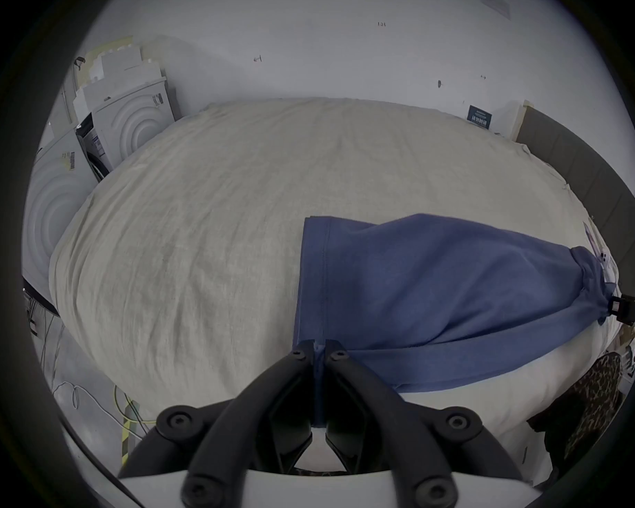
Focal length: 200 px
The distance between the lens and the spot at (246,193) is 8.9 in.
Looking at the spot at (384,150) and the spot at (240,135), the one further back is the spot at (240,135).
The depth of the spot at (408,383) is 4.0 in.
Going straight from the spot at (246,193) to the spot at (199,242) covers 3.4 in.
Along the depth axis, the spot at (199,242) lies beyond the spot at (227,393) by 3.1 in.
